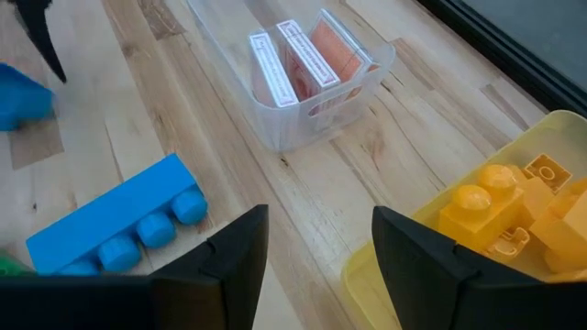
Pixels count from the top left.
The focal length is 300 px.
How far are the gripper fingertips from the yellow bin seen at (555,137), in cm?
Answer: The gap is 28.8 centimetres.
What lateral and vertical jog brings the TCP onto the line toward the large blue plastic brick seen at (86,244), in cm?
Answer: 17.0 centimetres left and 8.0 centimetres down, then it's aligned.
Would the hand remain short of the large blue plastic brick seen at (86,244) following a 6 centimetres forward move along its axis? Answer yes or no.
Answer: yes
